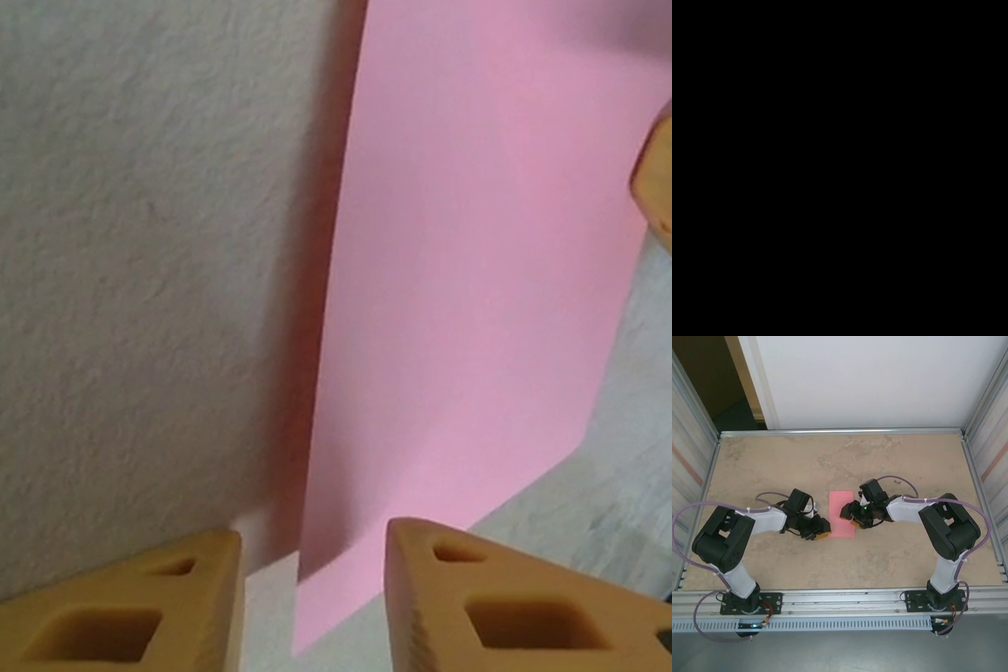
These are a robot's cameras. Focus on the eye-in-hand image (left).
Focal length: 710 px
lateral correction for the paper seen at (509, 186) = Right by 3 cm
the paper seen at (509, 186) ahead of fingertips along the gripper's axis = 3 cm
wrist cam up-down from the gripper axis to the paper seen at (509, 186) = Up by 4 cm
